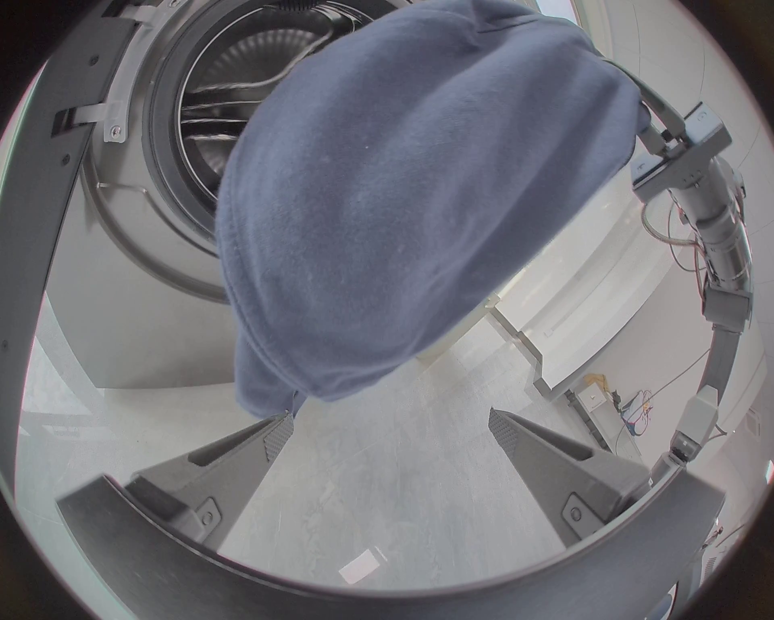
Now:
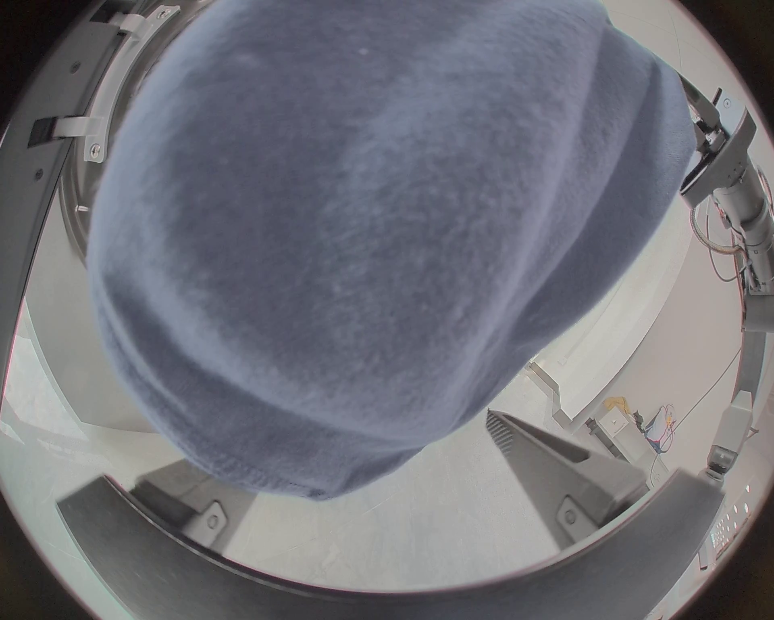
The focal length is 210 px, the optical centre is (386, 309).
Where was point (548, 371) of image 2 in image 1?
[533, 341]
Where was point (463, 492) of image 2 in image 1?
[444, 441]
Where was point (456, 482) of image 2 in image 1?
[438, 432]
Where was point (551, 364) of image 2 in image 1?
[537, 335]
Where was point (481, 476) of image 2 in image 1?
[461, 429]
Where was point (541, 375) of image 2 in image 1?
[526, 344]
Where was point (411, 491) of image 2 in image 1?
[397, 437]
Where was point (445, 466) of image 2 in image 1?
[428, 417]
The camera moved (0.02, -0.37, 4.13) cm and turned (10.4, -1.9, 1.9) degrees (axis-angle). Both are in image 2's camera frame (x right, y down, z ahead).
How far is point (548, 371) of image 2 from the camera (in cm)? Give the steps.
Match in image 1: (533, 341)
Lens distortion: too large to triangulate
Depth ≈ 201.1 cm
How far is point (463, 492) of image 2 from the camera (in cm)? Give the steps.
Match in image 1: (444, 441)
Lens distortion: too large to triangulate
Depth ≈ 43.3 cm
